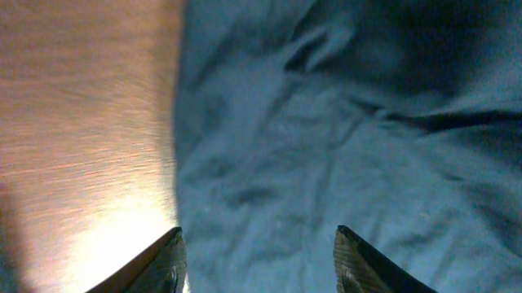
To line the gripper up with the cloth at (348, 105), it needs to move 49 mm to the right.
The distance from the camera to the cloth at (348, 105) comes out to 146 mm.
In the end effector frame, the vertical misalignment between the approach axis and the cloth at (348, 105) is 28 mm up.
